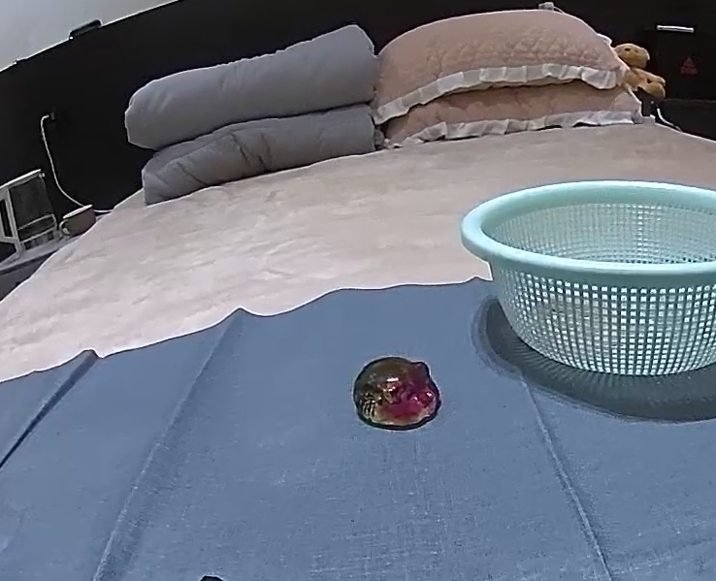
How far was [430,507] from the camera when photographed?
235mm

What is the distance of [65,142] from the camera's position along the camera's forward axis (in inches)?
69.02

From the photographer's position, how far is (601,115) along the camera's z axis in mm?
1380

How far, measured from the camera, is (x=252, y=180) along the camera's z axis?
53.41 inches

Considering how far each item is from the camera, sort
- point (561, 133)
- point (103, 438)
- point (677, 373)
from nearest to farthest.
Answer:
point (677, 373) < point (103, 438) < point (561, 133)

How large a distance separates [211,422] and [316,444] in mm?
76

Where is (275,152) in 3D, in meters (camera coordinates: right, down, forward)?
(-0.203, -0.331, 1.400)

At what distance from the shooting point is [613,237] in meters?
0.419

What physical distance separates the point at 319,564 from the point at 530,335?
18.3 cm

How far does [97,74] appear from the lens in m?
1.704

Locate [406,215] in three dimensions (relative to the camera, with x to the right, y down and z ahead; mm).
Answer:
(54, -89, 706)

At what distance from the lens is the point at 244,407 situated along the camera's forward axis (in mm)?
345

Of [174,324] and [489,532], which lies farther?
[174,324]

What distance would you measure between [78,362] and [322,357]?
238 mm

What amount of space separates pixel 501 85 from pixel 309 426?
1.303 m

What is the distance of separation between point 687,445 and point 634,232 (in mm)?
216

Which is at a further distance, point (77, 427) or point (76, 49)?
point (76, 49)

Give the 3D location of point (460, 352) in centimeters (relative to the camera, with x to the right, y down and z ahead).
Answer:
(6.2, 3.7, 35.8)

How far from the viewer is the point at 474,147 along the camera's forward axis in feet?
4.019

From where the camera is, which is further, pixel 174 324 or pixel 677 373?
pixel 174 324

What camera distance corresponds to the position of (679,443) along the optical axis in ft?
0.792

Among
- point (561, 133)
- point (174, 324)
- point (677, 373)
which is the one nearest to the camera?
point (677, 373)

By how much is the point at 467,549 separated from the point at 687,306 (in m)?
0.161
